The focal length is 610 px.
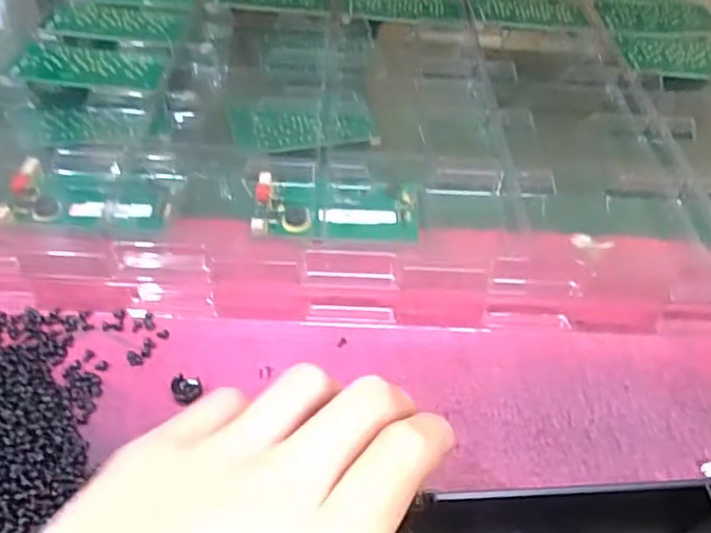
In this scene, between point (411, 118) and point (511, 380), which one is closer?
point (511, 380)

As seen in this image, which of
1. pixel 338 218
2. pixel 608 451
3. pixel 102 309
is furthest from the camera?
pixel 338 218

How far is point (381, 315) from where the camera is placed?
34.6 cm

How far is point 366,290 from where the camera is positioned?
349 mm

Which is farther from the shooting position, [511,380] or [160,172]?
[160,172]

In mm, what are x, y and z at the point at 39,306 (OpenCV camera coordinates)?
(-173, 22, 337)

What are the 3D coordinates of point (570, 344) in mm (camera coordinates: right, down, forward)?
(121, 44, 344)

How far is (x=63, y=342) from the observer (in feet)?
1.060

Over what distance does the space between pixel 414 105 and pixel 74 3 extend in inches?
11.43

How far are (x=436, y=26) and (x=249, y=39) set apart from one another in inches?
6.37

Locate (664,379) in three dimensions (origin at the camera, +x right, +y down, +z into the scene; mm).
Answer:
(167, 61, 331)

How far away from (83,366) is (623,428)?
0.278m

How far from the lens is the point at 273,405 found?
18.3cm

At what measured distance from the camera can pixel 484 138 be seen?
16.91 inches

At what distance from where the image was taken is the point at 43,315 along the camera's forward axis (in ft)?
1.091

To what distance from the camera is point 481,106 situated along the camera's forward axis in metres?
0.452

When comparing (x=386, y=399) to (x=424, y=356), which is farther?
(x=424, y=356)

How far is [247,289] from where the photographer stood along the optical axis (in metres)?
0.349

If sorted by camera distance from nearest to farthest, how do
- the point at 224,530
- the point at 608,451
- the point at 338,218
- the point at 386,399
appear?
1. the point at 224,530
2. the point at 386,399
3. the point at 608,451
4. the point at 338,218

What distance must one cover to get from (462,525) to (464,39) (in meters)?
0.394

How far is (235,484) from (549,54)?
1.668 ft

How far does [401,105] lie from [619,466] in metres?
0.293

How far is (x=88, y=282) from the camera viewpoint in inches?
13.52
